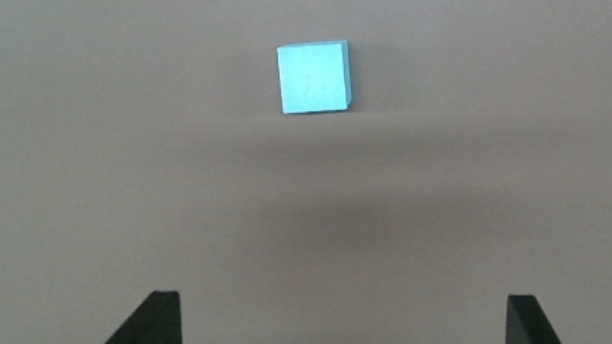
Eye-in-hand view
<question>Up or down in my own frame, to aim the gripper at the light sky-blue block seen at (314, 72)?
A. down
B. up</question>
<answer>B</answer>
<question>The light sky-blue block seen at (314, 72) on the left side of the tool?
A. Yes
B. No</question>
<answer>A</answer>
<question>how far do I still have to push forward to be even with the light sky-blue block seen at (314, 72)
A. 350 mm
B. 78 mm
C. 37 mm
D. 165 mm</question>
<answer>A</answer>
